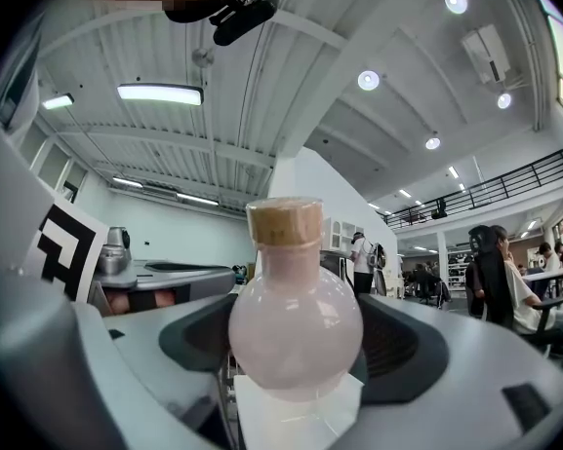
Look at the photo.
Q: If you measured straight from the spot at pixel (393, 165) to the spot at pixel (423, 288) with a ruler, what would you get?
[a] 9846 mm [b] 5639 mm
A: b
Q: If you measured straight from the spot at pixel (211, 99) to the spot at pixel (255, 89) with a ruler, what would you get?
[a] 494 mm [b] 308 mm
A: a
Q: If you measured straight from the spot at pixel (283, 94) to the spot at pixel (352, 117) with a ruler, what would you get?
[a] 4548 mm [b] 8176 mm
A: a
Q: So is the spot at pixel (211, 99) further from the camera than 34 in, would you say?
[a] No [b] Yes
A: b
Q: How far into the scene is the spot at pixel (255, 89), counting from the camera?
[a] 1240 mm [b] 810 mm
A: a
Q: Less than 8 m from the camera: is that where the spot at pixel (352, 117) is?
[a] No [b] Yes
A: b
